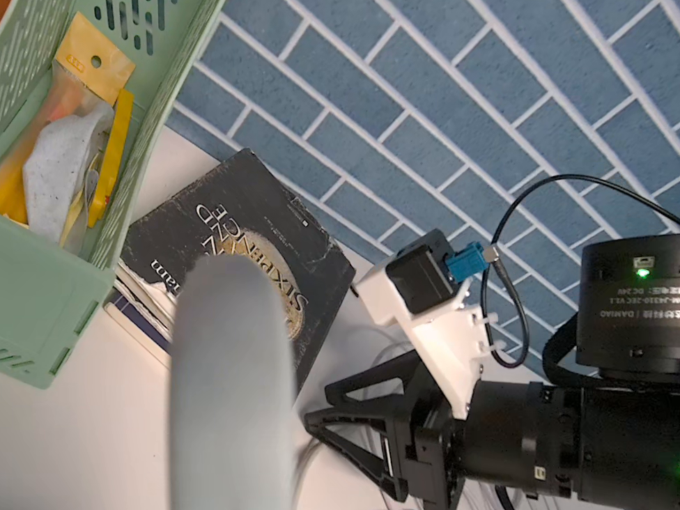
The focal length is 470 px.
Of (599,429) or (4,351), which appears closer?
(4,351)

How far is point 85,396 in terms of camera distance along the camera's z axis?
218 millimetres

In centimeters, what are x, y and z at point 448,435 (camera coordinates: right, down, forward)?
(5.5, 9.2, 26.0)

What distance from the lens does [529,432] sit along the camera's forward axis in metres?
0.247

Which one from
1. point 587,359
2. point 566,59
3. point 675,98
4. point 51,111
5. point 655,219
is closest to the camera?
point 587,359

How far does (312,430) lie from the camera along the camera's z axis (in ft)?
0.984

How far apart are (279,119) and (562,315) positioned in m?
0.457

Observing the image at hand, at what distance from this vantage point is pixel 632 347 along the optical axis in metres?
0.227

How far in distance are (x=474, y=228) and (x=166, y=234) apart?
38.6 cm

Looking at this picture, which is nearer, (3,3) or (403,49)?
(3,3)

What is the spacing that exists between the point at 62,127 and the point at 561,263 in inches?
22.22

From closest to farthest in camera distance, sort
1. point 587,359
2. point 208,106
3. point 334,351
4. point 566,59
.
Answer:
point 587,359 → point 334,351 → point 208,106 → point 566,59

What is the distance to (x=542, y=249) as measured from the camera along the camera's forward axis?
0.621m

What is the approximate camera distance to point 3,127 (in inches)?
10.08

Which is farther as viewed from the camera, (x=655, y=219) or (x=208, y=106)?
(x=655, y=219)

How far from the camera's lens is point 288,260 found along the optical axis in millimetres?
385

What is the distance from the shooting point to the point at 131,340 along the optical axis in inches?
10.26

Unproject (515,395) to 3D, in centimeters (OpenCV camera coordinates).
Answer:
(8.6, 7.0, 26.2)

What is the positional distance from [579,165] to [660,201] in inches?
4.25

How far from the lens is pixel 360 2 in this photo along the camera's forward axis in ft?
1.378

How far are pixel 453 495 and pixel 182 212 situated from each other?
0.772 feet

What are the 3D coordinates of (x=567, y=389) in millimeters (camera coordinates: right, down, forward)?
(108, 65, 259)
